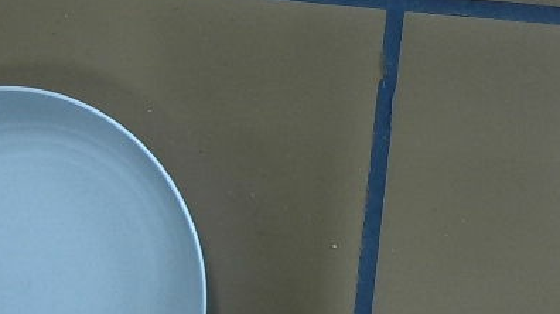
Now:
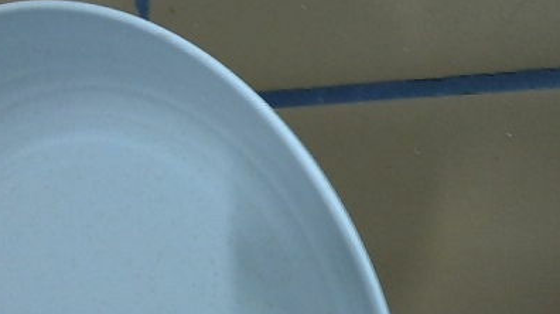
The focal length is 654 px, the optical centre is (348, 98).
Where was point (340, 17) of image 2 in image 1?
out of view
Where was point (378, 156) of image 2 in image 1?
out of view
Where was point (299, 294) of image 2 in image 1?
out of view
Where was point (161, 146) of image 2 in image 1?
out of view
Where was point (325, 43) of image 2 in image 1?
out of view
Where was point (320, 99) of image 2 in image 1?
out of view
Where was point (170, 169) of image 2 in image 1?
out of view
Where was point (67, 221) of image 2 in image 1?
out of view
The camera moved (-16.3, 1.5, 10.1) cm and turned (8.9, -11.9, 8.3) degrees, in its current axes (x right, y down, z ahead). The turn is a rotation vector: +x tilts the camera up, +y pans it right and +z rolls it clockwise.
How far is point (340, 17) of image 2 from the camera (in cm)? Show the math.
In image 1: out of view, so can't triangulate
Depth ≈ 35.3 cm
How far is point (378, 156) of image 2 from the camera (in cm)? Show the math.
In image 1: out of view, so can't triangulate
Depth ≈ 33.5 cm
